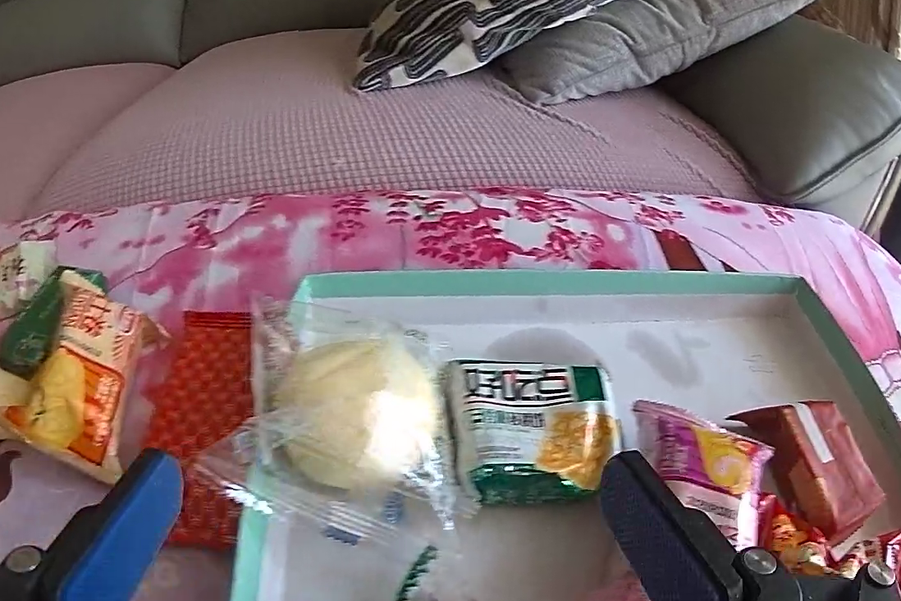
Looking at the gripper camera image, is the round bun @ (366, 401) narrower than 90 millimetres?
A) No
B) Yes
B) Yes

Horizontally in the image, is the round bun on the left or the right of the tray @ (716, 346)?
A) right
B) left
B) left

